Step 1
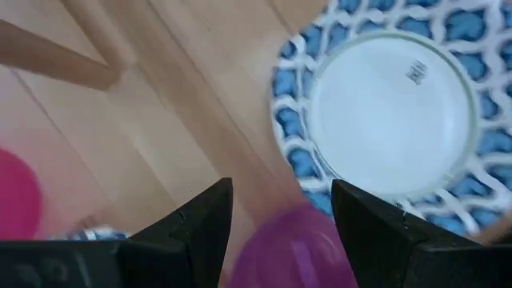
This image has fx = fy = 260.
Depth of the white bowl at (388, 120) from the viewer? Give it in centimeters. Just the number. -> 19.6
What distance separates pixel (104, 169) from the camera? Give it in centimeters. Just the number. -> 21.4
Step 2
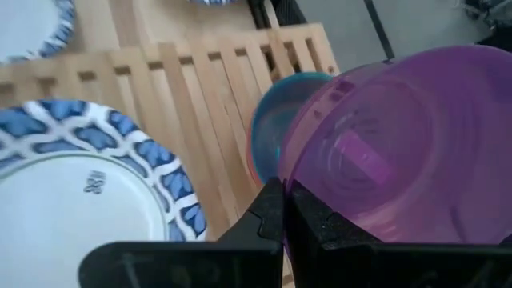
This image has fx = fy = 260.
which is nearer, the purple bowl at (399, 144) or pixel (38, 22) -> purple bowl at (399, 144)
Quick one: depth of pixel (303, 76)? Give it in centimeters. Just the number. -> 20.1
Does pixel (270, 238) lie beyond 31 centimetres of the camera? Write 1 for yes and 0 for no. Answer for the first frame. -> 0
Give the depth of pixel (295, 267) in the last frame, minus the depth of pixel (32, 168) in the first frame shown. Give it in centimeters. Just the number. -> -13.2
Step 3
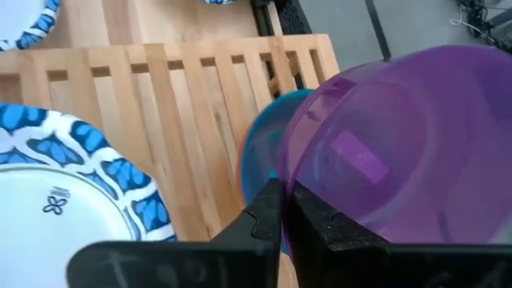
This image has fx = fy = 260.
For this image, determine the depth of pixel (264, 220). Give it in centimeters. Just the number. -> 7.0
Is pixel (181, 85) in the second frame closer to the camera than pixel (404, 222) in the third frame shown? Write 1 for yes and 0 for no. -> 0
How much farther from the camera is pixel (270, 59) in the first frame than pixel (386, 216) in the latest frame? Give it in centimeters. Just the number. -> 6.2
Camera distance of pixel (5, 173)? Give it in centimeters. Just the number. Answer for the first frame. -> 21.4
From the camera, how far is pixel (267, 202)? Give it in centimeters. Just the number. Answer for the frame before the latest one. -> 8.1
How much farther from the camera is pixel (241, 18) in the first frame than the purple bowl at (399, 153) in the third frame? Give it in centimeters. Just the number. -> 6.7
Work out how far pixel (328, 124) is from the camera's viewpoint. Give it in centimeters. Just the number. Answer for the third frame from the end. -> 19.6
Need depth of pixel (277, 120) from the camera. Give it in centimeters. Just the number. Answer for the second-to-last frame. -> 20.6
